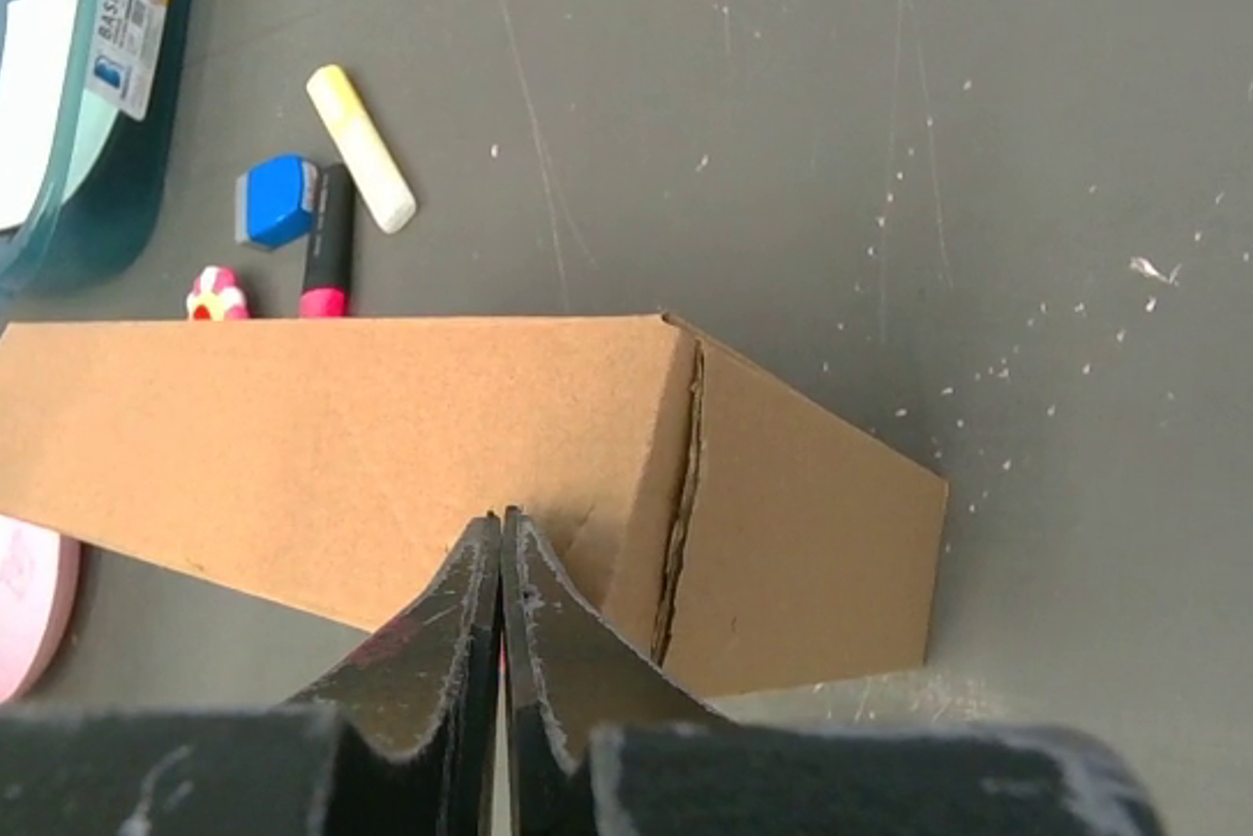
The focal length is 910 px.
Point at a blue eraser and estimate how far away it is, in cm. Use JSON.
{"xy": [275, 190], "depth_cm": 49.7}
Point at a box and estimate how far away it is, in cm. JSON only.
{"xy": [301, 463], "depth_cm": 19.1}
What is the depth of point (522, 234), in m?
0.413
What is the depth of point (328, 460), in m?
0.186
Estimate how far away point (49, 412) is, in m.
0.263
